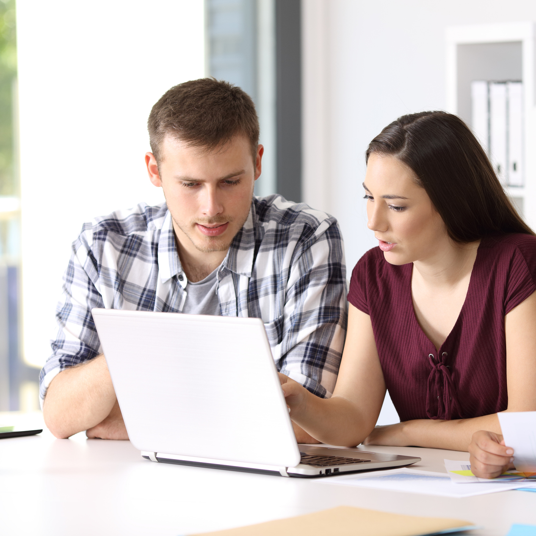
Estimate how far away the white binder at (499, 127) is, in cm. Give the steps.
Edges: (500, 82), (501, 183)
Real size: about 24.4 cm
Size in the image = sqrt((501 - 500)^2 + (183 - 82)^2) = 101 px
Focal length: about 2540 px
Distance = focal length * real size / size in the image = 2540 * 24.4 / 101 = 613.6 cm
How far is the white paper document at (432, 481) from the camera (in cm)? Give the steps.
Edges: (319, 480), (521, 486)
Real size: about 36.7 cm
Size in the image = sqrt((521 - 319)^2 + (486 - 480)^2) = 202 px
Distance = focal length * real size / size in the image = 2540 * 36.7 / 202 = 461.5 cm
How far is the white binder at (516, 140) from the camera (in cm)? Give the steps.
Edges: (515, 81), (515, 187)
Real size: about 25.4 cm
Size in the image = 187 - 81 = 106 px
Distance = focal length * real size / size in the image = 2540 * 25.4 / 106 = 608.6 cm
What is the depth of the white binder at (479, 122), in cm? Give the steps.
Edges: (484, 80), (485, 152)
Real size: about 17.4 cm
Size in the image = sqrt((485 - 484)^2 + (152 - 80)^2) = 72 px
Distance = focal length * real size / size in the image = 2540 * 17.4 / 72 = 613.8 cm
